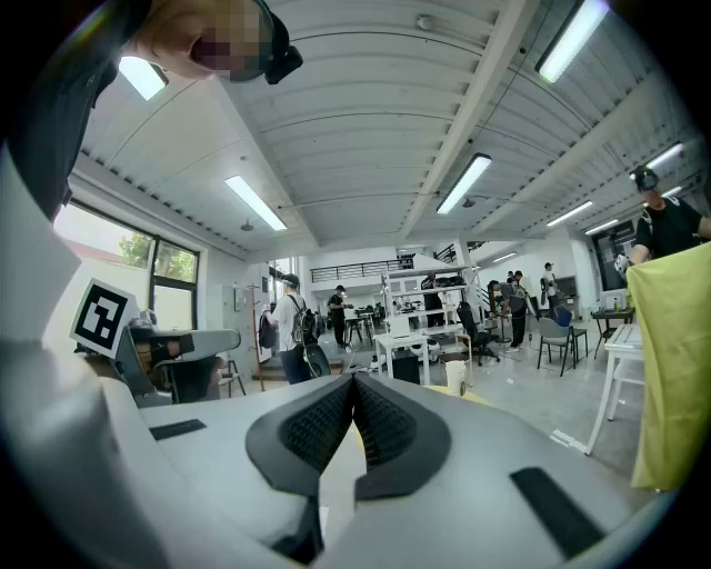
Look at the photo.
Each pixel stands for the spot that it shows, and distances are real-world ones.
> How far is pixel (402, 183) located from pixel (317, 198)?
49.8 in
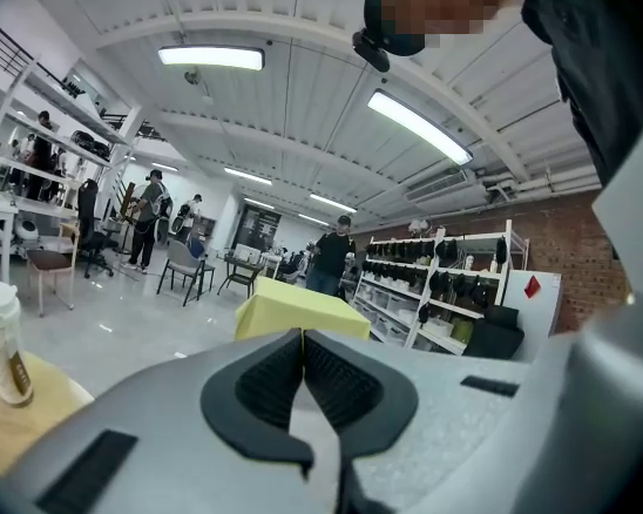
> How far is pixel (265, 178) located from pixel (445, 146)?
139.0 in
